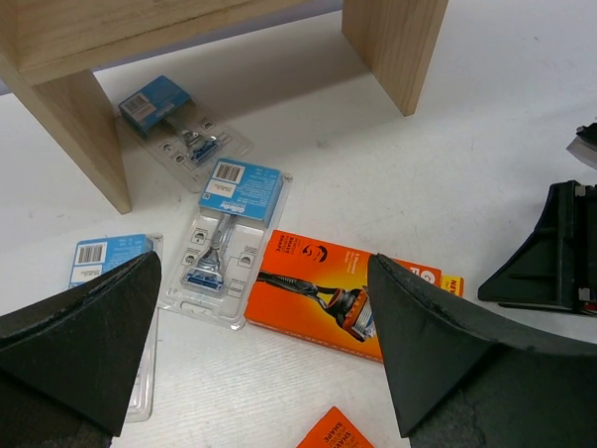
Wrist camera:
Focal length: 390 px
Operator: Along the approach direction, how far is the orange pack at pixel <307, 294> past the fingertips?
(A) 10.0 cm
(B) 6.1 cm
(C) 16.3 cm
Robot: A
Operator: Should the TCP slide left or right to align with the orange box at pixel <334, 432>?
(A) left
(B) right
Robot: B
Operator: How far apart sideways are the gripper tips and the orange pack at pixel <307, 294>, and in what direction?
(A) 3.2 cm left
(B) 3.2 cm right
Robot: B
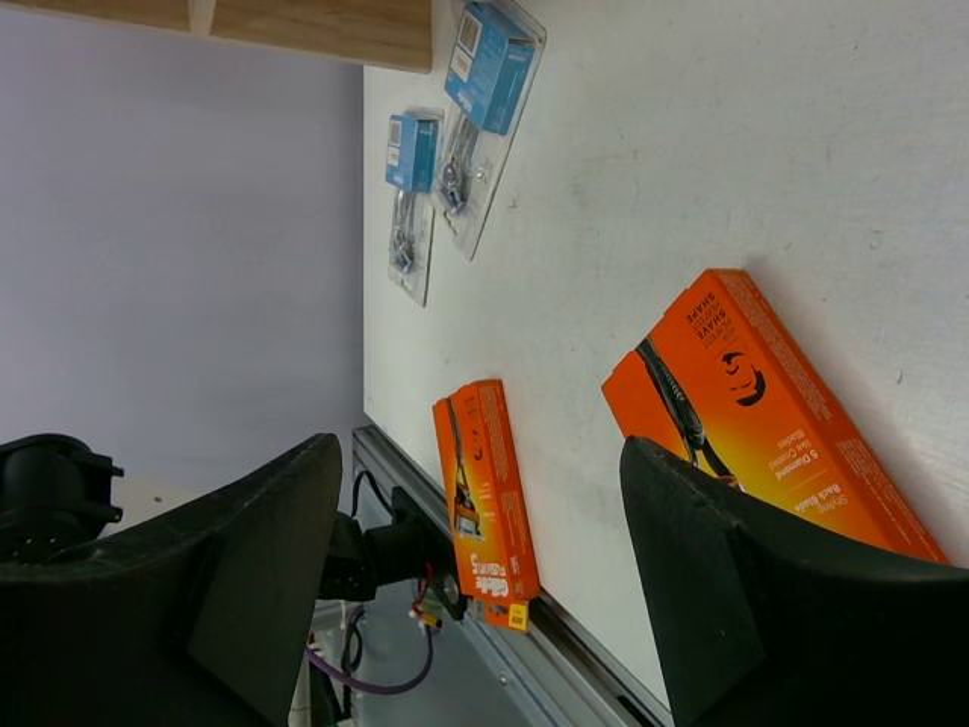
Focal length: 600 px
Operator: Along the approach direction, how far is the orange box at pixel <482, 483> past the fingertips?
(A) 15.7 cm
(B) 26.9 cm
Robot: A
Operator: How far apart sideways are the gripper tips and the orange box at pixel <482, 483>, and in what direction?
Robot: 0.3 cm right.
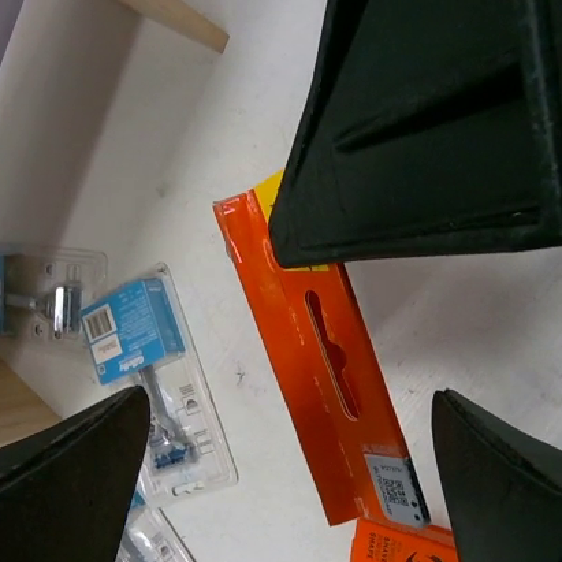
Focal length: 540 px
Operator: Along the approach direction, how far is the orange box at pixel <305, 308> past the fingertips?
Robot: 1.3 cm.
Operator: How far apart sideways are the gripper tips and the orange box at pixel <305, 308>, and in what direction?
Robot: 0.4 cm right.
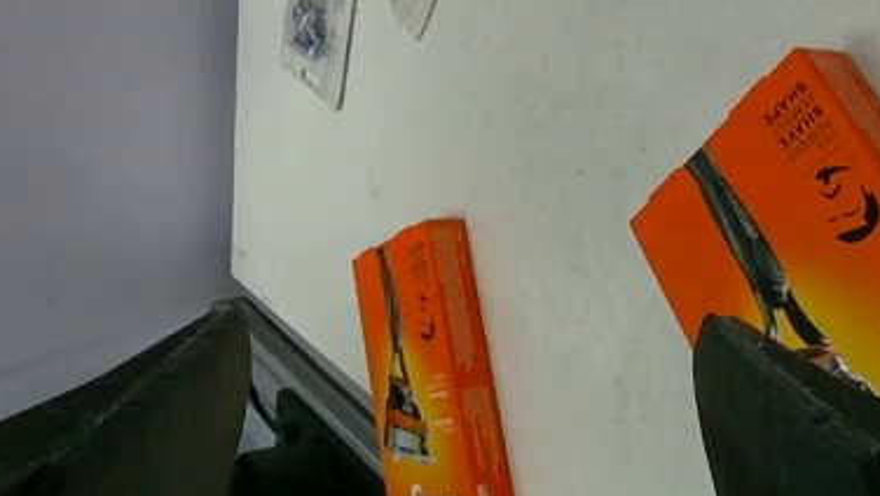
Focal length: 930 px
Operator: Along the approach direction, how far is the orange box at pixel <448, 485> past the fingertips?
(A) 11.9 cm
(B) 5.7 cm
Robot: A
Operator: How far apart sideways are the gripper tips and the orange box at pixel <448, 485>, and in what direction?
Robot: 1.0 cm left.
